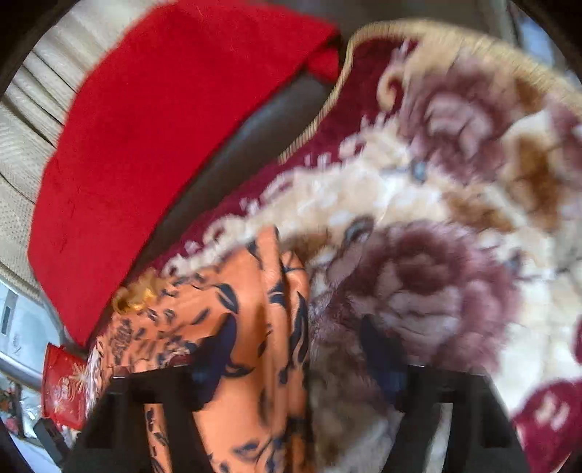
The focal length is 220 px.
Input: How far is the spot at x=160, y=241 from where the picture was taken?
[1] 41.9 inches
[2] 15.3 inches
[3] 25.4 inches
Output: 2
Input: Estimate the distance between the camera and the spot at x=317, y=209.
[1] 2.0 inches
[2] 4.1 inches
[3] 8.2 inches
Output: 3
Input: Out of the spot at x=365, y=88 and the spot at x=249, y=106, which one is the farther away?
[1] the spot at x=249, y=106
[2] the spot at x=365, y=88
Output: 1
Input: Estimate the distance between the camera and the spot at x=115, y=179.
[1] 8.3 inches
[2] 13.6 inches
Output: 2
